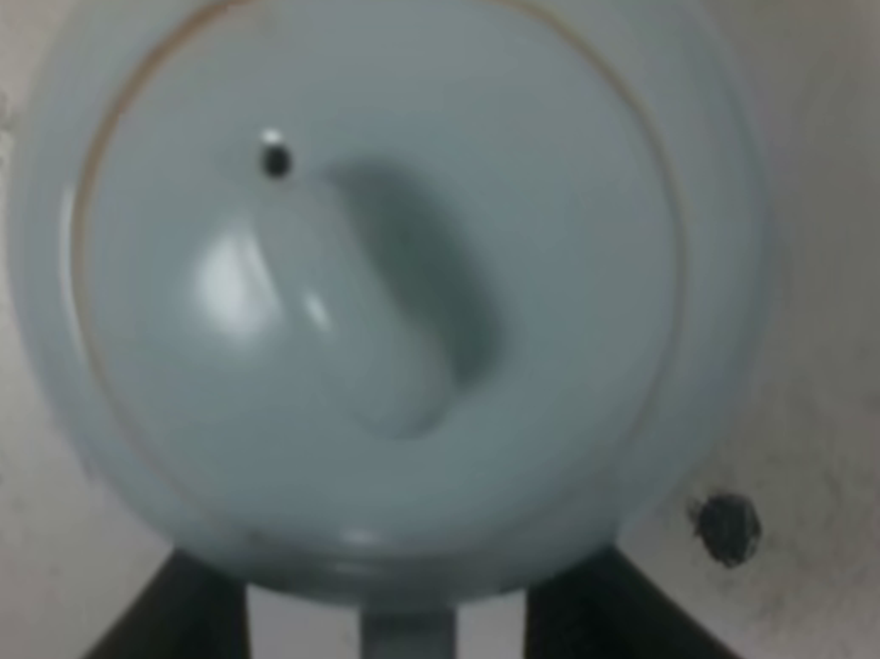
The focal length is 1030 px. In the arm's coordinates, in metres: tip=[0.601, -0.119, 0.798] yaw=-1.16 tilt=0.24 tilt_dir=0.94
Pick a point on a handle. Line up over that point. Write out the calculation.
Handle: at (391, 372)
Going straight down, the gripper lands at: (362, 564)
Offset right in the image ≈ 0.005 m
Offset up in the image ≈ 0.033 m
Image right, in the arm's axes = (cos(yaw), sin(yaw)) = (cos(-1.16), sin(-1.16)) = (0.399, -0.917)
Image up, in the arm's axes = (-sin(yaw), cos(yaw)) = (0.917, 0.399)
Move = offset right × image right + offset up × image up = 0.005 × (0.399, -0.917) + 0.033 × (0.917, 0.399) = (0.032, 0.009) m
Goal = tip + move = (0.601, -0.119) + (0.032, 0.009) = (0.633, -0.110) m
Length of the move = √(0.032² + 0.009²) = 0.033 m
Lined up before the move (within 0.02 m)? 0.033 ≥ 0.02, so no
